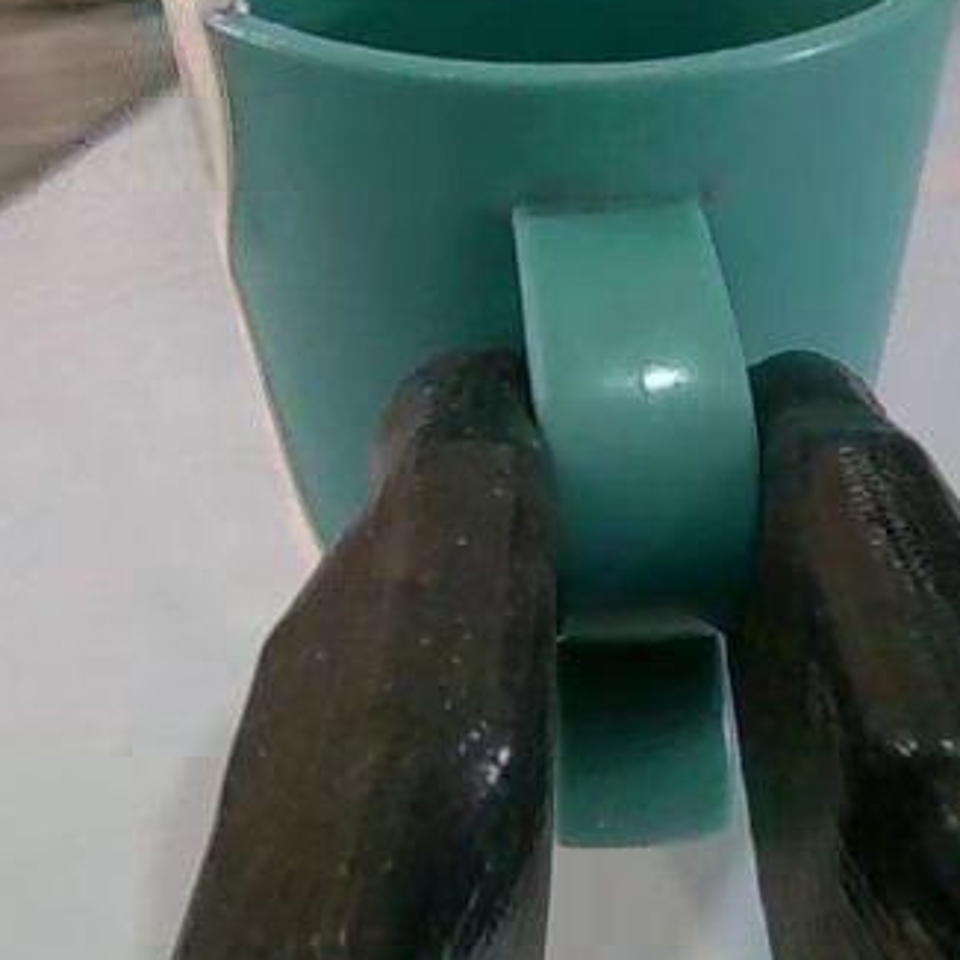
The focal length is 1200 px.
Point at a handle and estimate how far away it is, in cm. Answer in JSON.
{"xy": [631, 331], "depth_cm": 8.3}
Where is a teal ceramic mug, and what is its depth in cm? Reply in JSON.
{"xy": [572, 95], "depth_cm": 8.9}
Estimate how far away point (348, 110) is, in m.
0.096
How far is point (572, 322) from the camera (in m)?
0.084
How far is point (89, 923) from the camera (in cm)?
18.6
